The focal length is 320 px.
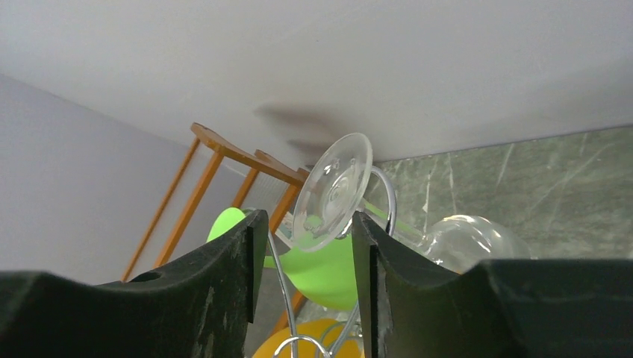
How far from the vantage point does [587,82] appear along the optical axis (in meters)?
0.331

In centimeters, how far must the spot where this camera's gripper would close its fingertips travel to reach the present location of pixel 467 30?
25.7

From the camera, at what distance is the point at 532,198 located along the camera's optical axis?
0.414 metres

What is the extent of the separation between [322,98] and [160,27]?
0.715 ft

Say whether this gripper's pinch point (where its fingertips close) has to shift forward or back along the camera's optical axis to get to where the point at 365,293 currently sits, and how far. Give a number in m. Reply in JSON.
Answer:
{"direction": "back", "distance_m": 0.048}

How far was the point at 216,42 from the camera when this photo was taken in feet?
1.254

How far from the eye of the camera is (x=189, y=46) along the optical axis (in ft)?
1.314

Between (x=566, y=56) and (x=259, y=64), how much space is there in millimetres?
331

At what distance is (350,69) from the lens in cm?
38.7

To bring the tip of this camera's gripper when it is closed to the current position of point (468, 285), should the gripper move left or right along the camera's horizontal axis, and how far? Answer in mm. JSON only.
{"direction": "right", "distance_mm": 23}

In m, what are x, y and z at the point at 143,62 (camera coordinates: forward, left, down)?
(0.451, 0.251, -0.162)

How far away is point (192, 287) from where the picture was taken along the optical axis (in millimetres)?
66

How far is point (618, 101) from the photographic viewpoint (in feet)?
1.142

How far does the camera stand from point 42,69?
520 millimetres

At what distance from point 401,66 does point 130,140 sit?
0.601m

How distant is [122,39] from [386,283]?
47.6cm

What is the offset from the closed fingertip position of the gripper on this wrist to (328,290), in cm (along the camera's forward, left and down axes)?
(11.0, -1.1, 7.2)

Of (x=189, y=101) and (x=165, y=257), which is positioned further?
(x=189, y=101)

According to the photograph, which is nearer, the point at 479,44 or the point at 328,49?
the point at 479,44

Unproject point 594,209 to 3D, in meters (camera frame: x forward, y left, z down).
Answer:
(0.366, -0.312, 0.037)

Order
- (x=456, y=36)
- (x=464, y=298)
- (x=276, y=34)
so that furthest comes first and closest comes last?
1. (x=276, y=34)
2. (x=456, y=36)
3. (x=464, y=298)

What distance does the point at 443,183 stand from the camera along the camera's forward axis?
0.505 m

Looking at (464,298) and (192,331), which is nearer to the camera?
(464,298)

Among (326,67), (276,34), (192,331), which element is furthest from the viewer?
(326,67)

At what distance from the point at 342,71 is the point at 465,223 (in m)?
0.259

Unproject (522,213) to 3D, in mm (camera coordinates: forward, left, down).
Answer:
(415, -258, 47)

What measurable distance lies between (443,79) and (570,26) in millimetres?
122
